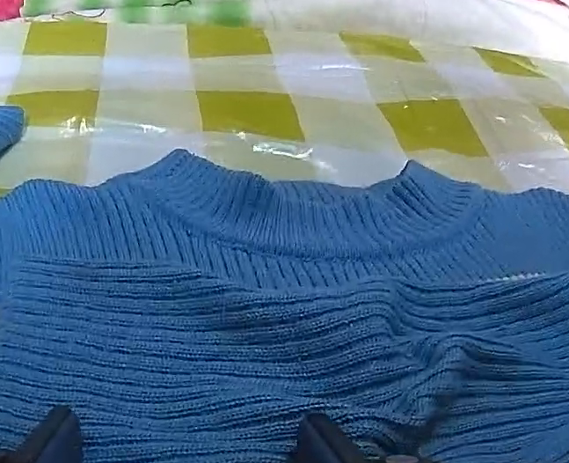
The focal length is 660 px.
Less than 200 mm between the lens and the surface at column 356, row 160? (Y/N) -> N.
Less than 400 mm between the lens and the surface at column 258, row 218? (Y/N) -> Y.
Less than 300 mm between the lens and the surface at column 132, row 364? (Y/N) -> Y.
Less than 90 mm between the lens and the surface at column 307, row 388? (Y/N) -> N.
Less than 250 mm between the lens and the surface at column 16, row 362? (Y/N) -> Y.
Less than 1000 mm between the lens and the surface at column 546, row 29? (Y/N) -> Y.
